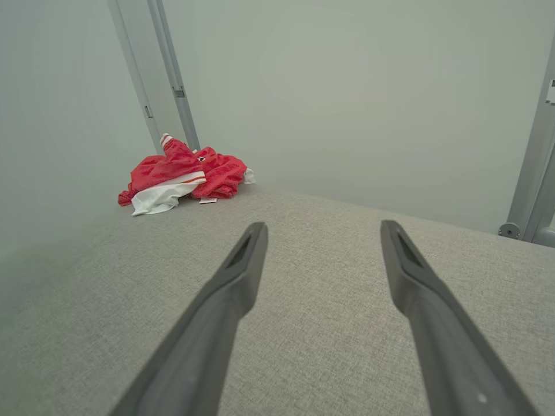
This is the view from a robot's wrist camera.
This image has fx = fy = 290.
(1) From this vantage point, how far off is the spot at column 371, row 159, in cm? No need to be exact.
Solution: 65 centimeters
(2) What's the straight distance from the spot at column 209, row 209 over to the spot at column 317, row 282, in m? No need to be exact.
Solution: 0.24 meters
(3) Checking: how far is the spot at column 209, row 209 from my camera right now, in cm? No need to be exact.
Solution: 44 centimeters
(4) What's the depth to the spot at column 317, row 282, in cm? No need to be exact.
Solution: 26 centimeters
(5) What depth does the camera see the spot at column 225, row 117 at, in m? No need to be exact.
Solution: 0.92 meters
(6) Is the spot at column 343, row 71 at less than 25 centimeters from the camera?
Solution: no
